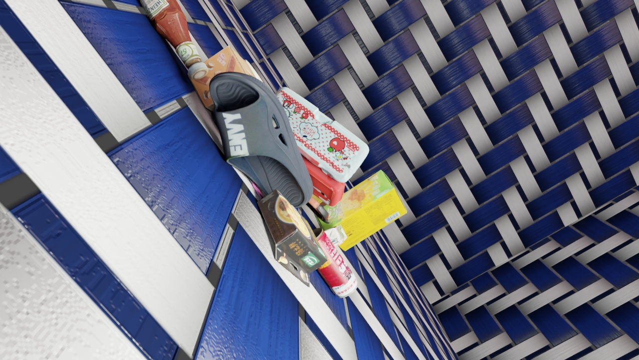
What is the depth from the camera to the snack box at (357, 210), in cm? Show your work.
Edges: (323, 229), (393, 184)
Physical size parallel to the image plane ~ 22.0 cm
Size in the image = sqrt((393 - 323)**2 + (229 - 184)**2) = 83 px
Focal length ~ 460 px
Depth = focal length * physical size / size in the image = 460 * 22.0 / 83 = 121.9 cm
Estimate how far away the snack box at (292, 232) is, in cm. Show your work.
Edges: (257, 202), (309, 284)
Physical size parallel to the image plane ~ 16.1 cm
Size in the image = sqrt((309 - 257)**2 + (284 - 202)**2) = 97 px
Depth = focal length * physical size / size in the image = 460 * 16.1 / 97 = 76.4 cm
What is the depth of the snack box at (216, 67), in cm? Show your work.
Edges: (197, 94), (248, 61)
Physical size parallel to the image plane ~ 11.1 cm
Size in the image = sqrt((248 - 197)**2 + (94 - 61)**2) = 61 px
Depth = focal length * physical size / size in the image = 460 * 11.1 / 61 = 83.7 cm
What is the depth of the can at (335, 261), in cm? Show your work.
Edges: (313, 230), (353, 292)
Physical size parallel to the image plane ~ 13.9 cm
Size in the image = sqrt((353 - 313)**2 + (292 - 230)**2) = 74 px
Depth = focal length * physical size / size in the image = 460 * 13.9 / 74 = 86.4 cm
